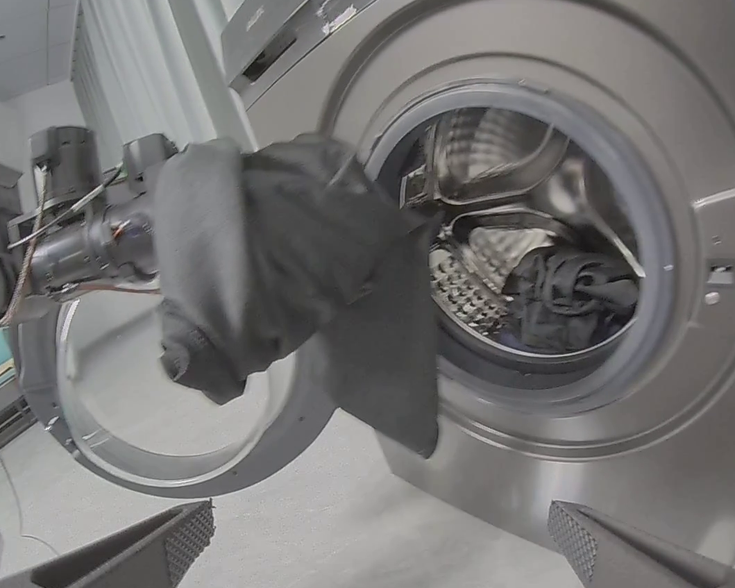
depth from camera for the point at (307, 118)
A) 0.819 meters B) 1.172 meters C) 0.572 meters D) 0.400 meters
D) 0.400 meters

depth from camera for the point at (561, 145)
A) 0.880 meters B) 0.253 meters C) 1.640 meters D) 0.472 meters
D) 0.472 meters

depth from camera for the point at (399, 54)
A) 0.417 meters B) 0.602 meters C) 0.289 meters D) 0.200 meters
C) 0.289 meters

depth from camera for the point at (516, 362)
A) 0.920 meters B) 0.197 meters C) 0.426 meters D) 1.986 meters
C) 0.426 meters

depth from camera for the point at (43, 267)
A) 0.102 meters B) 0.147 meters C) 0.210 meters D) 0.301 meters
C) 0.210 meters

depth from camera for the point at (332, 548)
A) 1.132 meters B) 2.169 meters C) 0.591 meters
C) 0.591 meters

